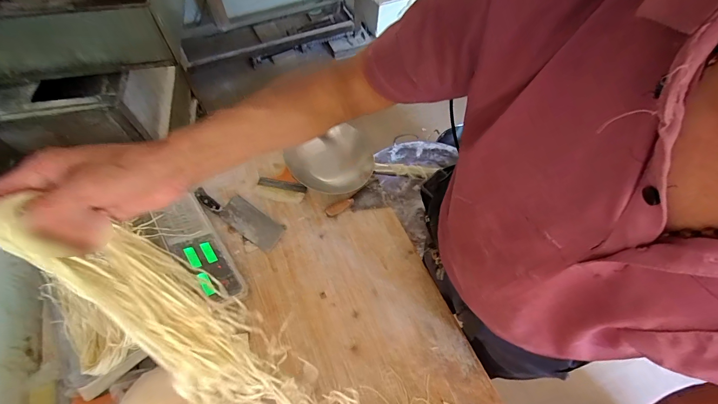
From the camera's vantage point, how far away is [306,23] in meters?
2.293

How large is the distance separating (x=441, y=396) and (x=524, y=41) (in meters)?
0.658

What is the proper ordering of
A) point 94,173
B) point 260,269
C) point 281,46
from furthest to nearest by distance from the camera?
1. point 281,46
2. point 260,269
3. point 94,173

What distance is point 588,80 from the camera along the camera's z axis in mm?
200

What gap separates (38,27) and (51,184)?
0.794 m

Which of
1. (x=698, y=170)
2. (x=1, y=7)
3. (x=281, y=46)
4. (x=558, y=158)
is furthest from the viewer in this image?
(x=281, y=46)

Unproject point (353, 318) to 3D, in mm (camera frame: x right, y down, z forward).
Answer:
(-11, 259, 713)

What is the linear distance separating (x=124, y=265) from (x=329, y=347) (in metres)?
0.472

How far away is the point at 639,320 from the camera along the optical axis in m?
0.250

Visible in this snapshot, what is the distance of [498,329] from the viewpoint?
0.450 meters

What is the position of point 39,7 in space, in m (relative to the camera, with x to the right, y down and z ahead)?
(-1.067, -0.649, 1.077)

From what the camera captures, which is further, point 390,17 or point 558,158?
point 390,17

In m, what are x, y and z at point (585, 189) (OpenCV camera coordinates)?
(0.161, -0.009, 0.230)

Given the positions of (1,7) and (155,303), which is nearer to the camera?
(155,303)

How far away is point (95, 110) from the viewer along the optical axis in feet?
2.906

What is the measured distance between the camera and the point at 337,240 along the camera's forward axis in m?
0.806

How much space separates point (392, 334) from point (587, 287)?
49.2cm

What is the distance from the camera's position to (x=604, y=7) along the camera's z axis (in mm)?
185

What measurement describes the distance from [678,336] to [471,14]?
28.0cm

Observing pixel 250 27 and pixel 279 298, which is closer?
pixel 279 298

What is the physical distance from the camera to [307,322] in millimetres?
704

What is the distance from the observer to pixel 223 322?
0.328 metres

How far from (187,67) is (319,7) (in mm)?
982
